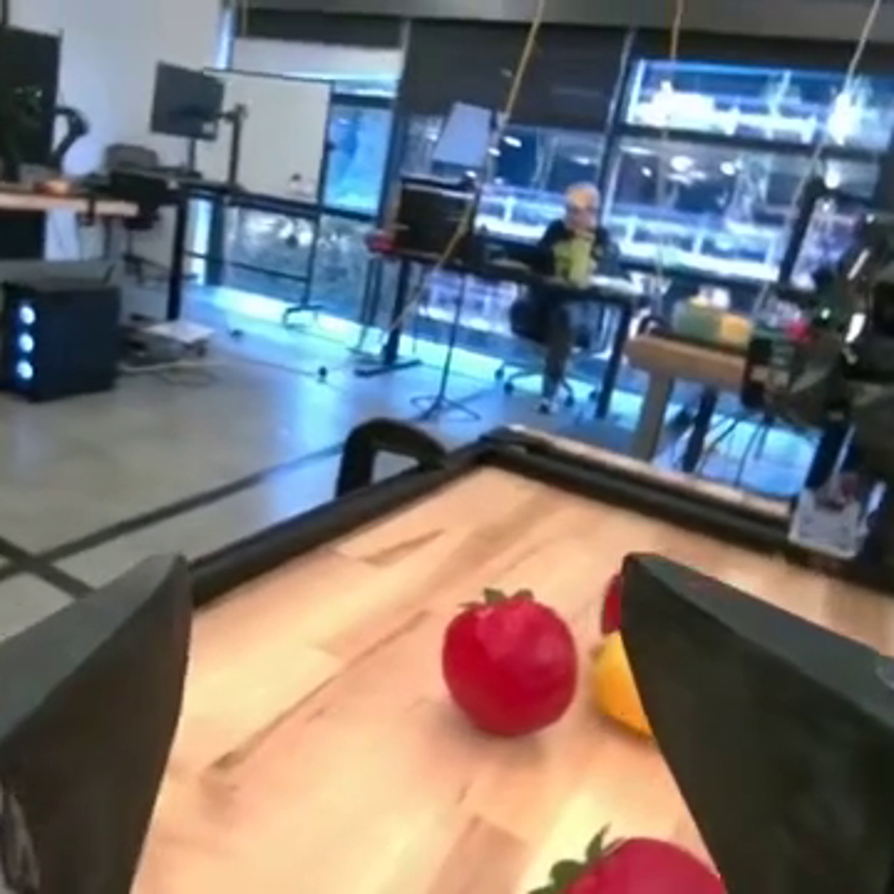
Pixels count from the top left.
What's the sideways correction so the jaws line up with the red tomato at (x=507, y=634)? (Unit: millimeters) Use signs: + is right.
73
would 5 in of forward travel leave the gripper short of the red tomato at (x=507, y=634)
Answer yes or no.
Yes
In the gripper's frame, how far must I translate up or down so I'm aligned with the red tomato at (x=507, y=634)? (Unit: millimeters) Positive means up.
-154
